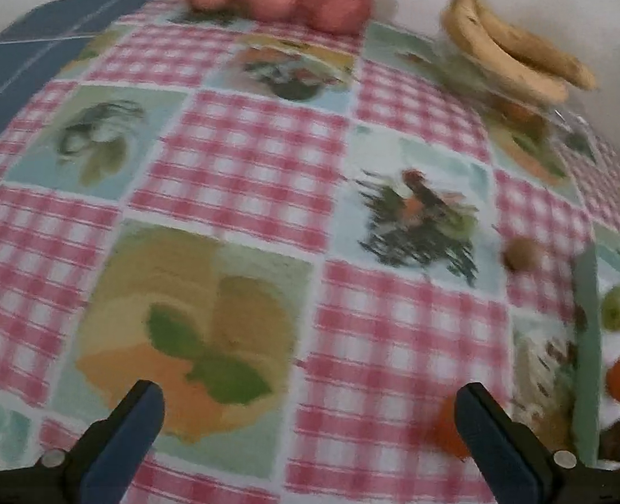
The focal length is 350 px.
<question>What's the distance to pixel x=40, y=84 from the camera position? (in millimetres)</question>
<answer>About 245 millimetres.</answer>
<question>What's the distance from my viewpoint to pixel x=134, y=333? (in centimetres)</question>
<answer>About 15.7 centimetres.</answer>
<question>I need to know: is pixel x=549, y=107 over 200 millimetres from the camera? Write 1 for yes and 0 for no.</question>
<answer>1</answer>
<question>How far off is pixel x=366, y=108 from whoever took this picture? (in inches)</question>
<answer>About 10.7 inches.</answer>
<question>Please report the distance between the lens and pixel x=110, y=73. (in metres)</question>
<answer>About 0.257 metres.</answer>
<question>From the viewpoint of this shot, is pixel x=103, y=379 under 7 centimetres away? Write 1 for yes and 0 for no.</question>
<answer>0</answer>
